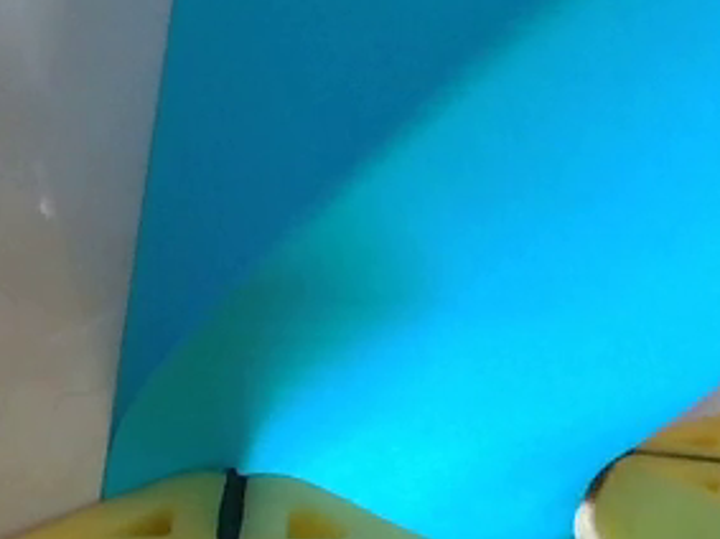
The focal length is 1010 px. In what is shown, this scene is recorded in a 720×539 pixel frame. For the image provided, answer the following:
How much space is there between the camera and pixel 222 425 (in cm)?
9.1

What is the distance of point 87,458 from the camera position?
0.252 feet

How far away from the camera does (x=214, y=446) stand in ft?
0.300

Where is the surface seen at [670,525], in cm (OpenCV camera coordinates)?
(4.6, 3.8, 16.4)

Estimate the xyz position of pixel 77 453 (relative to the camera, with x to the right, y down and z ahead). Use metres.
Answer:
(-0.021, 0.014, 0.075)

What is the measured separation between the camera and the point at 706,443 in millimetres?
173

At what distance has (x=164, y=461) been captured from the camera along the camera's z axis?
8.9 centimetres

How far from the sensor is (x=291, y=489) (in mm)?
89

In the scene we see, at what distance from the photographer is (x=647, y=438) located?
17.0 centimetres

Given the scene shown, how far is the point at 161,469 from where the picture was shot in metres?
0.089

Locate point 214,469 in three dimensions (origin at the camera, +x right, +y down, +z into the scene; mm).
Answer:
(-13, 18, 93)

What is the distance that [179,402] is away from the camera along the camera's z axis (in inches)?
3.33
